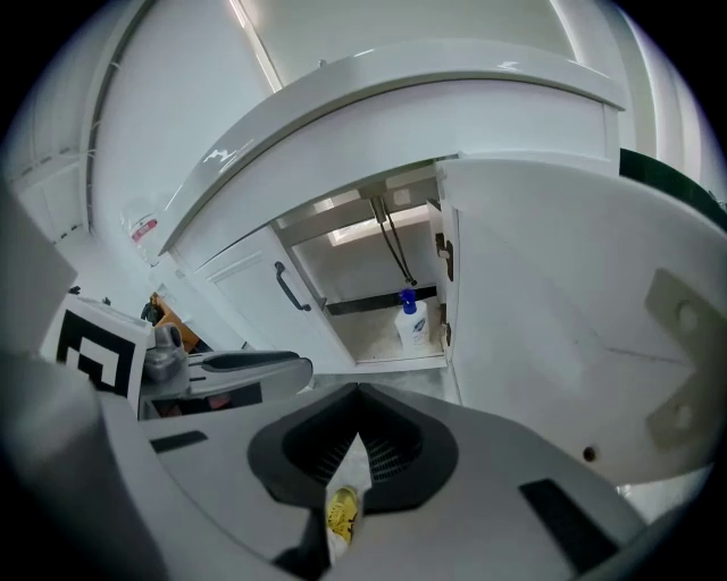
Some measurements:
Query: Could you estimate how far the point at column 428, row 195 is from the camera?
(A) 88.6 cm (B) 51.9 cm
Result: (B) 51.9 cm
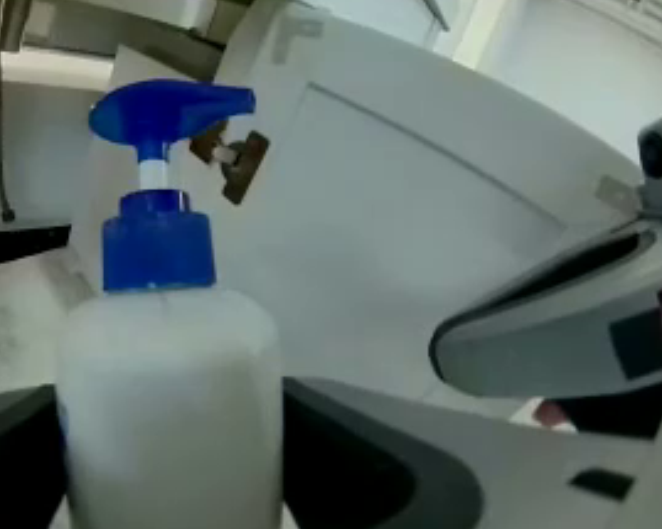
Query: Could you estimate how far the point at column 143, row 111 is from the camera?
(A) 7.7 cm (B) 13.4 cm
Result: (A) 7.7 cm
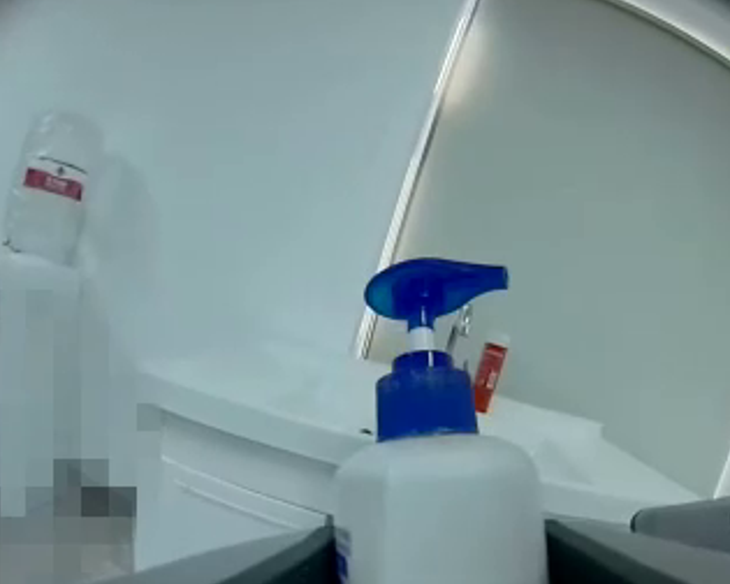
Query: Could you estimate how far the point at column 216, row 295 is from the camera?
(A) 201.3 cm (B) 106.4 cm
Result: (B) 106.4 cm
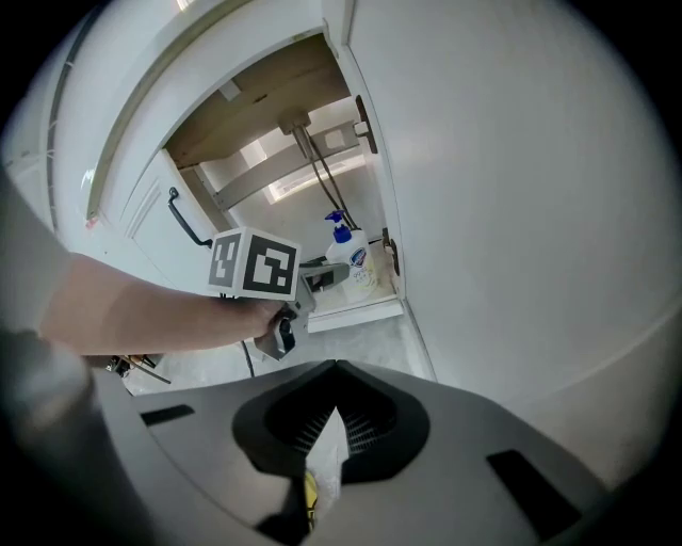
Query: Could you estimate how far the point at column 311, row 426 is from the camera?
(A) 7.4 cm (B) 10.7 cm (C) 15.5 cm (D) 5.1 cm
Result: (A) 7.4 cm
